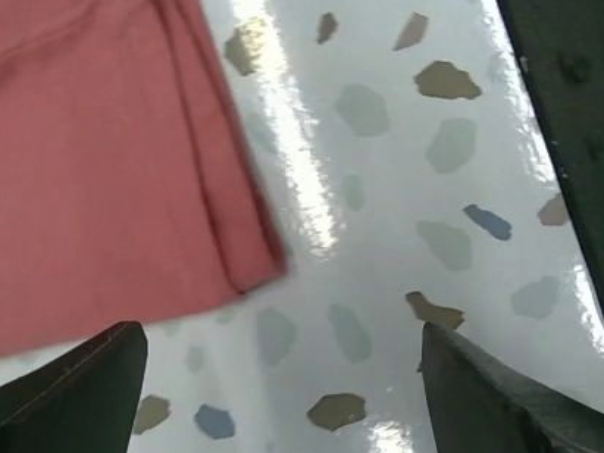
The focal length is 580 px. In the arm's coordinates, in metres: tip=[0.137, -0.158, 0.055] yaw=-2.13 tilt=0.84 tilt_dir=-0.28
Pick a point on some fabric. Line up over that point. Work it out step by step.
Fabric: at (44, 184)
Where the gripper would land: (328, 307)
Gap right in the image ≈ -0.111 m
Gap up in the image ≈ 0.042 m
Image right, in the arm's axes = (cos(yaw), sin(yaw)) = (cos(-2.13), sin(-2.13)) = (-0.531, -0.848)
Image up, in the arm's axes = (-sin(yaw), cos(yaw)) = (0.848, -0.531)
Move = gap right × image right + gap up × image up = -0.111 × (-0.531, -0.848) + 0.042 × (0.848, -0.531) = (0.095, 0.072) m
Goal = tip + move = (0.137, -0.158) + (0.095, 0.072) = (0.232, -0.086) m
Distance to move = √(0.095² + 0.072²) = 0.119 m
Lined up before moving (within 0.02 m)? 0.119 ≥ 0.02, so no
